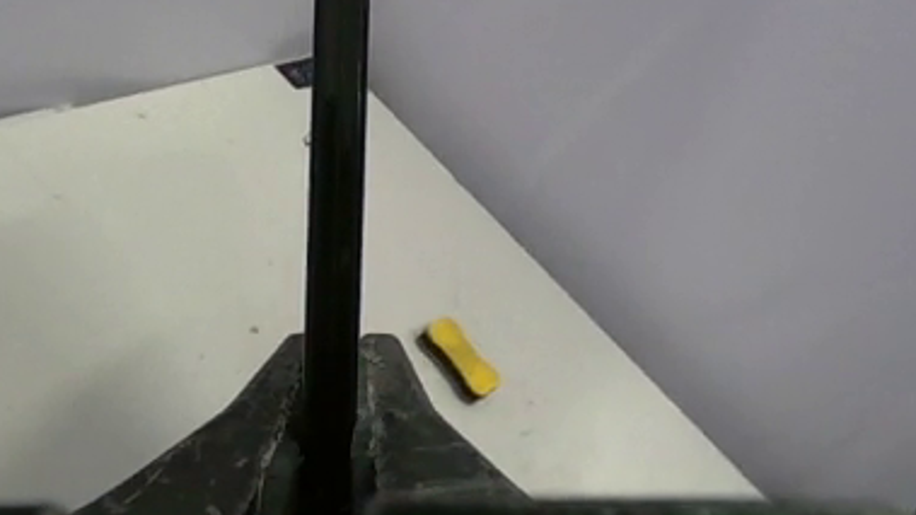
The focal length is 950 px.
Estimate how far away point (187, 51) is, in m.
0.795
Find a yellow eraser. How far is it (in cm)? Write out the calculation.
Location: (445, 339)
Endpoints: (430, 323), (491, 392)
Apparent size = sqrt((491 - 430)^2 + (392 - 323)^2) = 92 px
True size: about 7.4 cm
Distance from the camera = focal length * true size / apparent size = 950 * 7.4 / 92 = 76.4 cm
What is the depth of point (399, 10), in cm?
102.8
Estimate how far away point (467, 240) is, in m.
0.943
